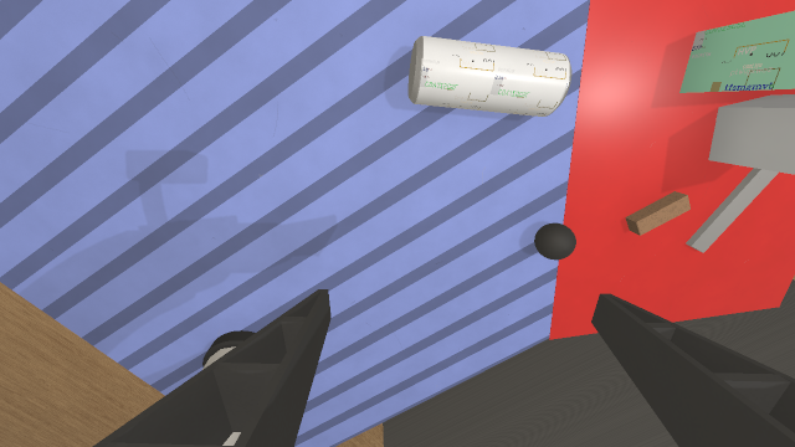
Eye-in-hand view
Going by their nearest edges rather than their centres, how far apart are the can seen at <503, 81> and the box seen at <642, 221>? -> 0.183 metres
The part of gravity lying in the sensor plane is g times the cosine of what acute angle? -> 67°
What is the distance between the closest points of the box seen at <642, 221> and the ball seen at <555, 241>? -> 0.079 metres
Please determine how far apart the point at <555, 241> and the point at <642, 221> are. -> 0.118 metres
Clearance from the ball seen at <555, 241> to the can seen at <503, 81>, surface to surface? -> 0.122 metres
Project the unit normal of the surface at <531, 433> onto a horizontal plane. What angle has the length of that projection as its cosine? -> 0°
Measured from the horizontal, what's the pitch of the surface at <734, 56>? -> 90°
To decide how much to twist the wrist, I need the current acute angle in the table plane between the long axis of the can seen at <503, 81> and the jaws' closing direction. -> 5°
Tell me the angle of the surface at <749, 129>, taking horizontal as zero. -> 90°
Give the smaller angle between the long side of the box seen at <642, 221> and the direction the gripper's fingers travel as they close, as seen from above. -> 31°
